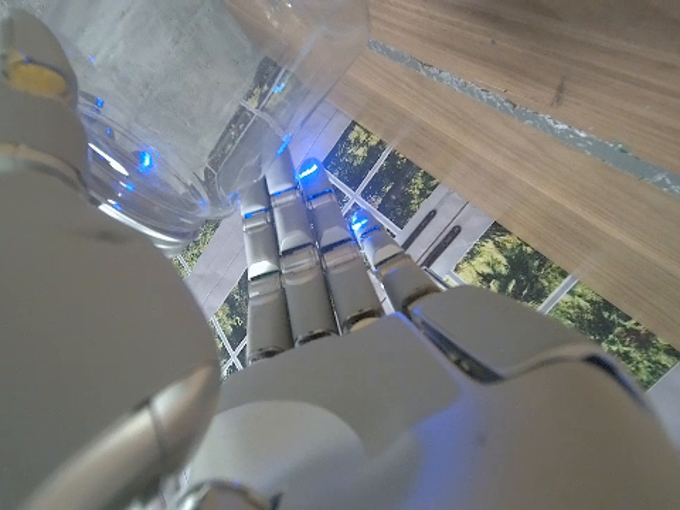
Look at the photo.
What depth would a depth sensor at the camera report for the surface at (370, 180)?
588 mm from the camera.
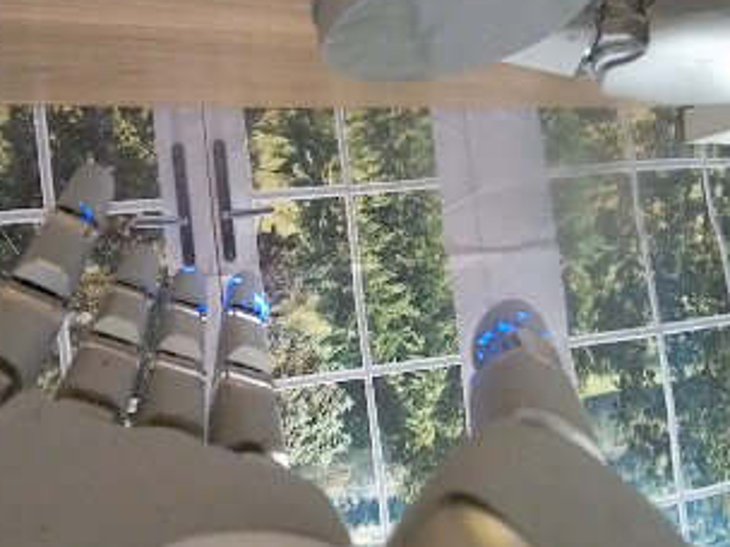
What depth would a depth sensor at the camera report for the surface at (195, 104)?
557 mm from the camera.
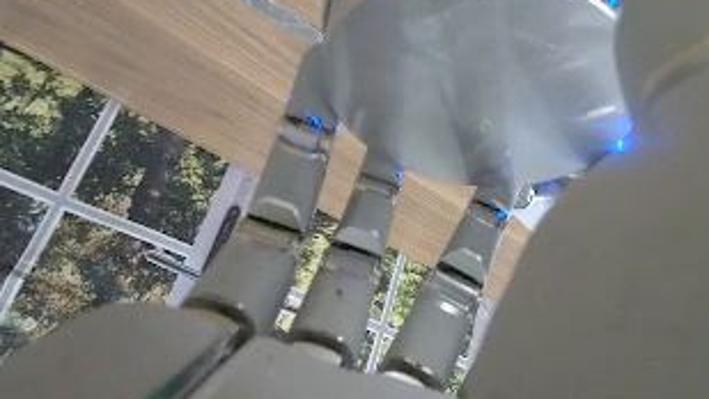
What depth would a depth sensor at the camera report for the surface at (17, 257)?
506 mm from the camera.
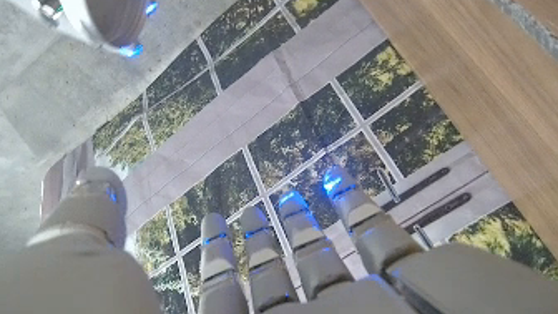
What depth would a depth sensor at the camera report for the surface at (422, 233)?
491 mm from the camera.
